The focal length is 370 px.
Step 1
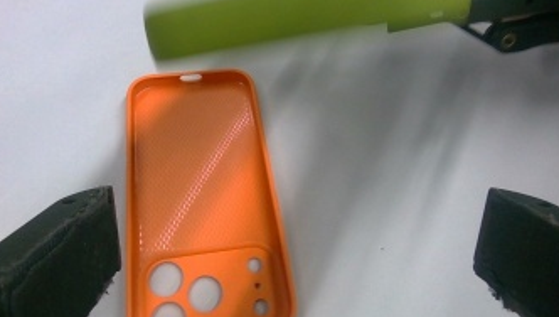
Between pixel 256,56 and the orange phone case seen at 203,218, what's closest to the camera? The orange phone case seen at 203,218.
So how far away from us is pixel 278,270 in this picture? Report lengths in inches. 7.1 in.
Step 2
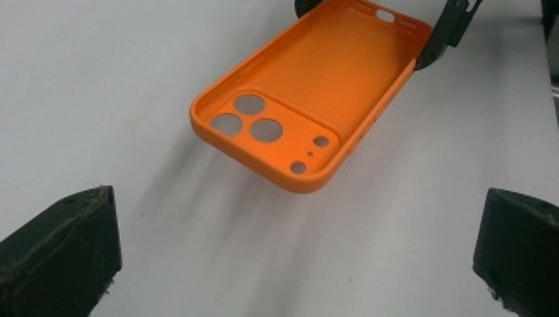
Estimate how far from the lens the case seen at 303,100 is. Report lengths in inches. 7.7 in.
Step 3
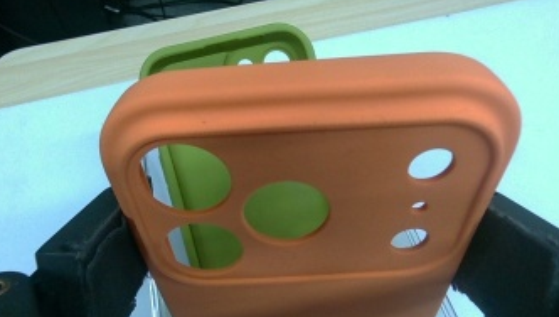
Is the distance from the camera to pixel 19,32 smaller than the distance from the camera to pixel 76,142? No.
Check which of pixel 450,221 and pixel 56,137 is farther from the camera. Pixel 56,137.
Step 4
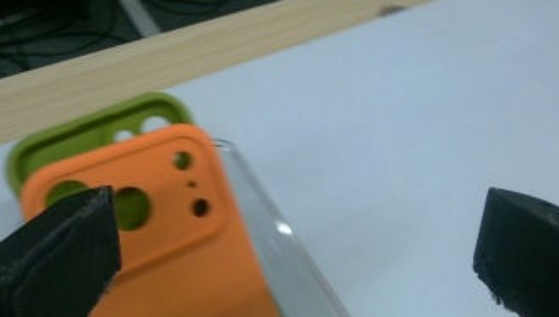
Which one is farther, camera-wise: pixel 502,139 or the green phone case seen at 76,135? Pixel 502,139.
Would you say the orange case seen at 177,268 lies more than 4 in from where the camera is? Yes.
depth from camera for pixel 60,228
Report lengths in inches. 2.5 in.
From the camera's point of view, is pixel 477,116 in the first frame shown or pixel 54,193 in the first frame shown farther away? Pixel 477,116 in the first frame shown.
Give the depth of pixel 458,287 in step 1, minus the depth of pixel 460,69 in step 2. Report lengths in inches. -4.9 in.
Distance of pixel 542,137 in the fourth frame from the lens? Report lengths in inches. 12.4 in.
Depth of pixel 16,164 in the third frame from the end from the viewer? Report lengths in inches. 9.0 in.
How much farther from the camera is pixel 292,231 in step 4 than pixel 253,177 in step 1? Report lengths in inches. 1.4 in.
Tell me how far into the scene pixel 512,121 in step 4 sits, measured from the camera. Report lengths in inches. 12.7 in.
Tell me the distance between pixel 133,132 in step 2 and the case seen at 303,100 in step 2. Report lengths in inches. 5.0 in.
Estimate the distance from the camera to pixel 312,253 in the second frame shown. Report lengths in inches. 8.3 in.
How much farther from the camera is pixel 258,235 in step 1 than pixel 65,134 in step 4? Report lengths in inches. 1.5 in.
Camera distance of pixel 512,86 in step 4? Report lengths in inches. 13.8 in.
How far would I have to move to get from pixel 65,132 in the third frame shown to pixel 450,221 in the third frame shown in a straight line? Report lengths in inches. 10.8 in.
